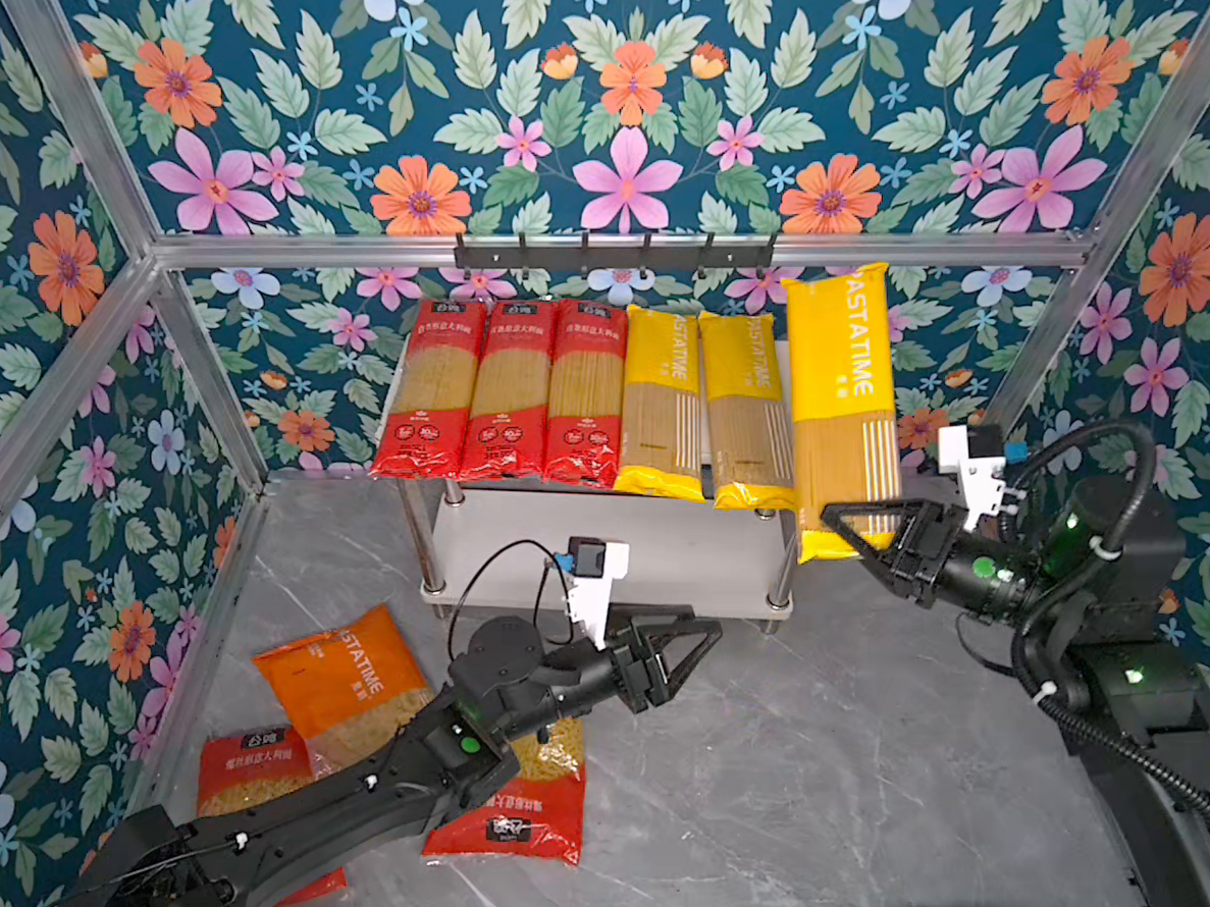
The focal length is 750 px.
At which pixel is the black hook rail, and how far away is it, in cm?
(524, 259), 93.8 cm
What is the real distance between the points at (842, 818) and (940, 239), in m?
0.731
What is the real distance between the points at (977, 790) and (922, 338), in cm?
60.9
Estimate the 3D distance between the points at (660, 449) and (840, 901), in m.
0.538
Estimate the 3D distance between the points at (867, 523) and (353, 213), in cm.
71.9
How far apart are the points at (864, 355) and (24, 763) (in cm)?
92.2
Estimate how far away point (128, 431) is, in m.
0.953
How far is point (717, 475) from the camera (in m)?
0.725
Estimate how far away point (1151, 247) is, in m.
0.877
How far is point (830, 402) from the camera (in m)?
0.646
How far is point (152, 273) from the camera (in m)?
0.954
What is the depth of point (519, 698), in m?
0.573
